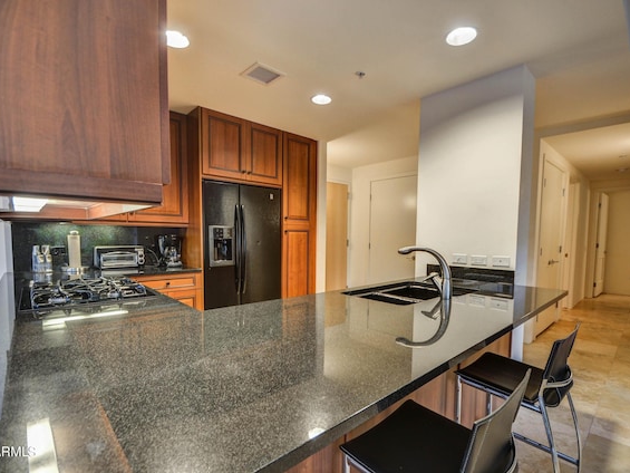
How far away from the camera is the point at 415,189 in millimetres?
4677

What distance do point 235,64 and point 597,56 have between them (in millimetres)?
2258

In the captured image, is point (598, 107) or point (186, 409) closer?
point (186, 409)

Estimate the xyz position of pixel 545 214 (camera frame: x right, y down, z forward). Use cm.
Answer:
(263, -25, 353)

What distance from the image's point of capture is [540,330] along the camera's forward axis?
3.72m

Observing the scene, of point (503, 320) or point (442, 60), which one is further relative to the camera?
point (442, 60)

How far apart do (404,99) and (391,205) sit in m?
2.56

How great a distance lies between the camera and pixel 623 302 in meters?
5.43

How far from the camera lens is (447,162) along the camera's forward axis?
2.37m

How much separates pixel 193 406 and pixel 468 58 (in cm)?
230

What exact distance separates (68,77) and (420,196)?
2.39 metres

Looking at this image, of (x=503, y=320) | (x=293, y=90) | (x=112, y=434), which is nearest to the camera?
(x=112, y=434)

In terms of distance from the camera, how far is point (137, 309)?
4.35ft

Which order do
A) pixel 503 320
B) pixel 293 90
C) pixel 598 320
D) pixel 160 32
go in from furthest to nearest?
pixel 598 320
pixel 293 90
pixel 503 320
pixel 160 32

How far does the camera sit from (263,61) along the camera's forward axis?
2.02 meters

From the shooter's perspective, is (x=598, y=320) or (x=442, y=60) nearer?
(x=442, y=60)

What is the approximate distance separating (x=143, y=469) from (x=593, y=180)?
7515 mm

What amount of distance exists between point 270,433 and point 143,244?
3.02 m

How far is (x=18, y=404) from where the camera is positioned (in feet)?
1.96

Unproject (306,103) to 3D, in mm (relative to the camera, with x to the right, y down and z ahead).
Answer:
(-76, -1138, 2651)

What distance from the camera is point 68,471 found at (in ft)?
1.40

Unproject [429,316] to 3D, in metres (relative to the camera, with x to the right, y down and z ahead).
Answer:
(0.47, 0.33, 1.27)

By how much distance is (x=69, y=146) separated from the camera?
0.54 meters
